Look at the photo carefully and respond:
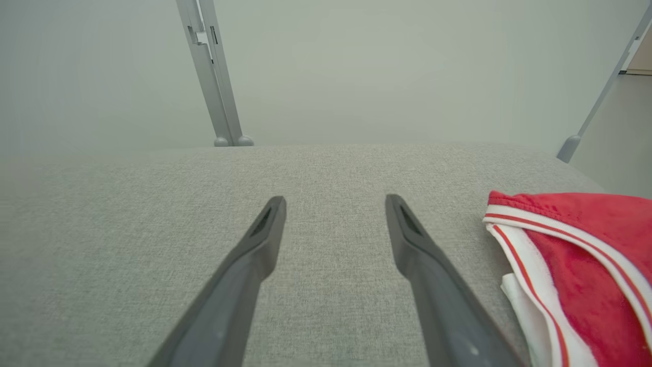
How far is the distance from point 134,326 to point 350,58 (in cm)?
59.5

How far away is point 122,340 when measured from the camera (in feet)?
0.515

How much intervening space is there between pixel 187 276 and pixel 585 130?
1.013 m

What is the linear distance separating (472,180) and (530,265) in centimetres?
14.5

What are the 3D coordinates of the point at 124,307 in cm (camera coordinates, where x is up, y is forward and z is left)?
(-8.9, 17.4, 14.4)

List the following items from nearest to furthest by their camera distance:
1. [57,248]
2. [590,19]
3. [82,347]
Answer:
[82,347] → [57,248] → [590,19]

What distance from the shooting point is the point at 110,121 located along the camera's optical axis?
2.180ft

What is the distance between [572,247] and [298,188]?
0.236 meters

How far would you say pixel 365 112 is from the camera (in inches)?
25.84

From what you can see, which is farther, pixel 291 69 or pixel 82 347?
pixel 291 69

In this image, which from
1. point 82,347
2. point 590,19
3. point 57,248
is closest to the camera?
point 82,347

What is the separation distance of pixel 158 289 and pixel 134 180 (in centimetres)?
18.2

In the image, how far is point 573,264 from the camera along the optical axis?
16.2cm

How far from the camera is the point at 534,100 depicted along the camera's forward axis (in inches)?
25.22

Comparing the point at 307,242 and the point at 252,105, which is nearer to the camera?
the point at 307,242

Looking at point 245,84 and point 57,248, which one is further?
point 245,84

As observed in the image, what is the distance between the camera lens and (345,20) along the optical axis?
21.00 inches

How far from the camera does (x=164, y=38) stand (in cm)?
55.0

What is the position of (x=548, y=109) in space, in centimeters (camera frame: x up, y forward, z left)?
(19.7, 65.5, -59.9)

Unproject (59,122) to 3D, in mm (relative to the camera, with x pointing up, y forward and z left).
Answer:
(167, 664, 740)

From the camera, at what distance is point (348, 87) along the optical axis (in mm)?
619

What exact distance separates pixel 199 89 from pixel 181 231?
20.18 inches

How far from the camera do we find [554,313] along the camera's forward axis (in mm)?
149
